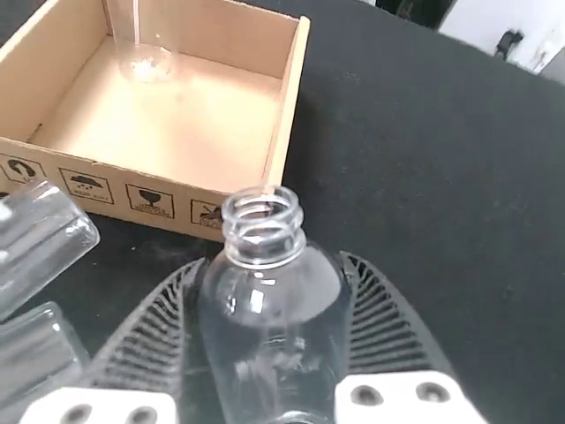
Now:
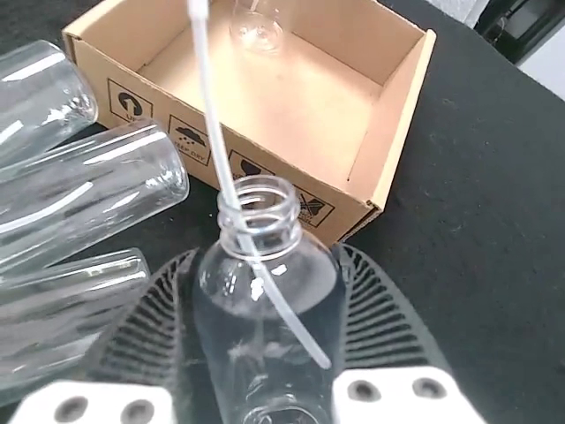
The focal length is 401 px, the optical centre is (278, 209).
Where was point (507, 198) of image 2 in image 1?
[424, 149]
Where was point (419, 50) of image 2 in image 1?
[296, 38]
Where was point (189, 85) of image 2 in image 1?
[88, 132]
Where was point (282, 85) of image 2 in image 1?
[182, 106]
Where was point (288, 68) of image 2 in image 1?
[185, 88]
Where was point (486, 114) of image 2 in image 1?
[390, 76]
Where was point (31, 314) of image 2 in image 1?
out of view
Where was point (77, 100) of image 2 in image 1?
out of view
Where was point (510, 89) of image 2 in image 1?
[409, 46]
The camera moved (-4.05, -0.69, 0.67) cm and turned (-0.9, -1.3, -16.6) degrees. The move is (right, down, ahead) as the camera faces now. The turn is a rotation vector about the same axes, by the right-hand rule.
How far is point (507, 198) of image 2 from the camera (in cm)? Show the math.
Same point in image 1: (424, 149)
Lens distortion: small
Corrected for the turn = (424, 149) rotated by (0.9, 1.3, 16.6) degrees = (447, 188)
Disparity in x = 447 - 507 = -60 px
Pixels from centre = 447 - 278 = 169 px
Depth = (focal length * move right - pixels from centre * move ahead) / disparity = (401 * (-4.05) - 169 * 0.67) / (-60) = (-1624.05 - 113.23) / (-60) = -1737.28 / (-60) = 29.0 cm
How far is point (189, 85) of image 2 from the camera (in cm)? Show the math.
Same point in image 1: (88, 132)
Lens distortion: small
Corrected for the turn = (88, 132) rotated by (0.9, 1.3, 16.6) degrees = (129, 77)
Disparity in x = 129 - 189 = -60 px
Pixels from centre = 129 - 278 = -149 px
Depth = (focal length * move right - pixels from centre * move ahead) / disparity = (401 * (-4.05) - (-149) * 0.67) / (-60) = (-1624.05 - (-99.83)) / (-60) = -1524.22 / (-60) = 25.4 cm
